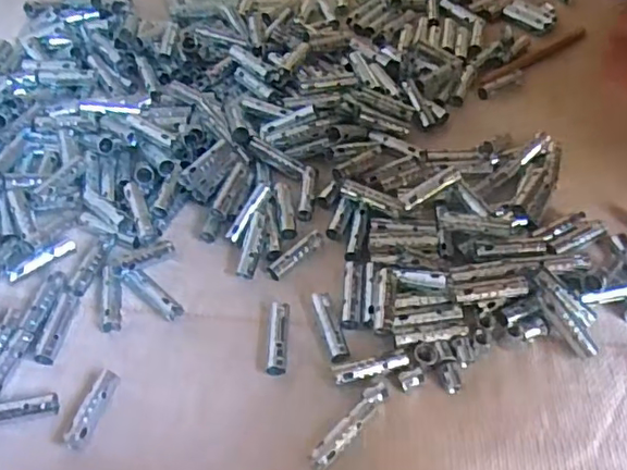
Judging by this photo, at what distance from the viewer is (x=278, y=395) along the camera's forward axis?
0.306 meters

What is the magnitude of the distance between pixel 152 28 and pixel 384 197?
247 millimetres

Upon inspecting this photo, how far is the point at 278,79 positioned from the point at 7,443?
283 mm

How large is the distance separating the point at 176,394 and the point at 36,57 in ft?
0.978

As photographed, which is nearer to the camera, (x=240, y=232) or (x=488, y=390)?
(x=488, y=390)

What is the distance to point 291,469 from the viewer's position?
0.927 ft

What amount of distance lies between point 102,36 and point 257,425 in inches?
12.95

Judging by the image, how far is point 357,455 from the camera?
0.943ft

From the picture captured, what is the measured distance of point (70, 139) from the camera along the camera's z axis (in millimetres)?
408

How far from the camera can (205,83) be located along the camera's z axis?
0.461m

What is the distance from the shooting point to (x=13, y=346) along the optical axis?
0.317 metres

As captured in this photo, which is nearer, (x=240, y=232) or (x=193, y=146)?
(x=240, y=232)

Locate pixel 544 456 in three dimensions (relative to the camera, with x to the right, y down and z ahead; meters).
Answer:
(0.107, 0.102, 0.286)

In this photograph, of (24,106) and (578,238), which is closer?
(578,238)

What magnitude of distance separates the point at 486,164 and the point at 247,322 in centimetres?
18.3

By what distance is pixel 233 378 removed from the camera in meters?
0.313

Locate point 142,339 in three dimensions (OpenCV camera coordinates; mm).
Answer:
(-91, 56, 329)

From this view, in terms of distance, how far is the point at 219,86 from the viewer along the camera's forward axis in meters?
0.453

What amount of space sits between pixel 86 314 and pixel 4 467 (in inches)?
3.26

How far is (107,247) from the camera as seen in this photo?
0.356m

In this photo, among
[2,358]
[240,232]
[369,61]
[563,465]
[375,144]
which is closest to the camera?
[563,465]

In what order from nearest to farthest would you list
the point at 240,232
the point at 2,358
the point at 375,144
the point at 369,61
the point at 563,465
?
the point at 563,465 → the point at 2,358 → the point at 240,232 → the point at 375,144 → the point at 369,61

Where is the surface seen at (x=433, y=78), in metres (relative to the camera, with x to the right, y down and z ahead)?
(0.085, -0.111, 0.440)
